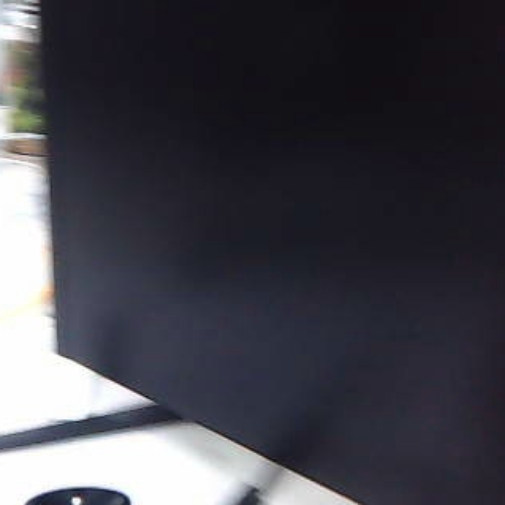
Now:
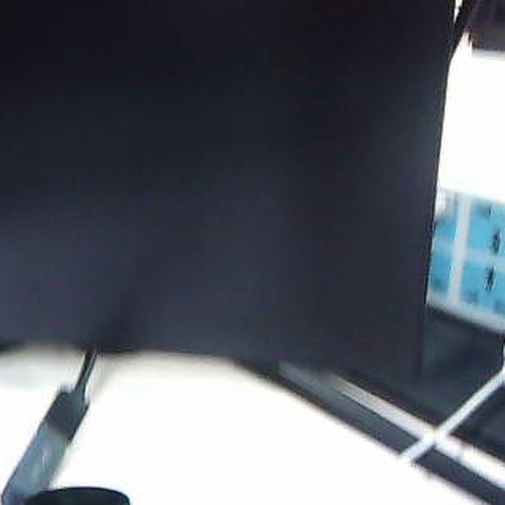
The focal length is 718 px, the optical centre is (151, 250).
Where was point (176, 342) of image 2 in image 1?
[360, 491]
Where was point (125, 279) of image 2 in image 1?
[330, 429]
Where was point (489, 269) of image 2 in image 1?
out of view
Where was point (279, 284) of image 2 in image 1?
[466, 488]
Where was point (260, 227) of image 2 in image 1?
[461, 440]
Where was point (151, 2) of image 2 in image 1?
[411, 247]
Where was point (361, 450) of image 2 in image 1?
out of view
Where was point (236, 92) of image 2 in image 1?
[468, 336]
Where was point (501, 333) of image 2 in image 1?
out of view
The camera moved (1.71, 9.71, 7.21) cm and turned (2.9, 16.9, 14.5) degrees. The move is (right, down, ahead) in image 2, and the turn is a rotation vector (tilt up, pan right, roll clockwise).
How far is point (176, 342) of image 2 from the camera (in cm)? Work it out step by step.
Match in image 1: (360, 491)
Lens distortion: small
Without the rotation = (360, 491) rotated by (-2.9, -16.9, -14.5) degrees = (202, 486)
Disparity in y = 486 − 342 = 144 px
Pixels from centre = 486 − 250 = 236 px
Depth = (focal length × move down − pixels from centre × move ahead) ÷ disparity = (718 × 9.71 − 236 × 7.21) ÷ 144 = (6971.78 − 1701.56) ÷ 144 = 5270.22 ÷ 144 = 36.6 cm
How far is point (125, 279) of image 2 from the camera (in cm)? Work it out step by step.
Match in image 1: (330, 429)
Lens distortion: small
Without the rotation = (330, 429) rotated by (-2.9, -16.9, -14.5) degrees = (160, 437)
Disparity in y = 437 − 279 = 158 px
Pixels from centre = 437 − 250 = 187 px
Depth = (focal length × move down − pixels from centre × move ahead) ÷ disparity = (718 × 9.71 − 187 × 7.21) ÷ 158 = (6971.78 − 1348.27) ÷ 158 = 5623.51 ÷ 158 = 35.6 cm
